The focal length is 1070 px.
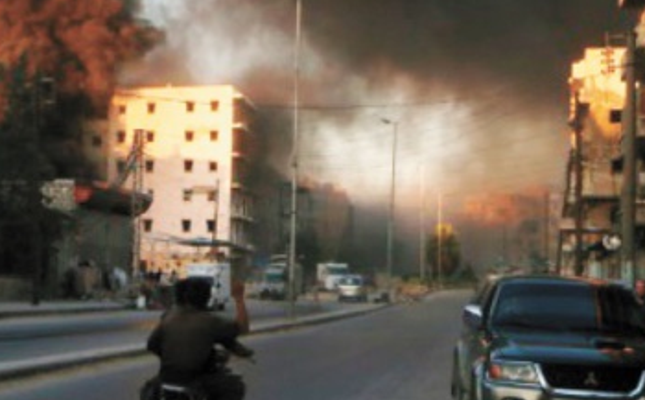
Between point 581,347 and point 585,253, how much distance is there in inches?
2601

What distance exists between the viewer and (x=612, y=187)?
215 feet

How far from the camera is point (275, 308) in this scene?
50.2 m

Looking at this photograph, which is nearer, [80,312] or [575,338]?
[575,338]

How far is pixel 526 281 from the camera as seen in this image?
9111 millimetres

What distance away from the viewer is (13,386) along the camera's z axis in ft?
43.5

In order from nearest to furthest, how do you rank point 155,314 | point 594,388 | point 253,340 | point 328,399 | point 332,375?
point 594,388 < point 328,399 < point 332,375 < point 253,340 < point 155,314

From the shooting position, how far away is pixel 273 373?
15941 mm

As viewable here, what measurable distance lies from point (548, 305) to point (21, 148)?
42.9 metres

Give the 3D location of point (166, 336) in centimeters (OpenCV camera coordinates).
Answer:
(-100, 88, 689)

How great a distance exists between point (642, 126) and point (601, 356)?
141 feet

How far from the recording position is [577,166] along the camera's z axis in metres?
44.9

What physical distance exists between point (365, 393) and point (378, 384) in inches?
51.2

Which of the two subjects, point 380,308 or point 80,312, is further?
point 380,308

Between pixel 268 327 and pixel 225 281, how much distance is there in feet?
57.6

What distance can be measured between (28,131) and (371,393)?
38544 mm

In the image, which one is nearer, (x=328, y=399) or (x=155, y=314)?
(x=328, y=399)

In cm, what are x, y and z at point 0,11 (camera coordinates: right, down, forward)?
(-1581, -924, 5205)

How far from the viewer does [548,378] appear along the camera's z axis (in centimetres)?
755

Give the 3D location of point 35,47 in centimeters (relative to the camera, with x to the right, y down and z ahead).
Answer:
(-1433, -765, 5303)

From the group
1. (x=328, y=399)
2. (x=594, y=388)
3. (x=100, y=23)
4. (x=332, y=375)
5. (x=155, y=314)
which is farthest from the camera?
(x=100, y=23)

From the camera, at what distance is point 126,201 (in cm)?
6486

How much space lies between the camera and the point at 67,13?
51756 millimetres
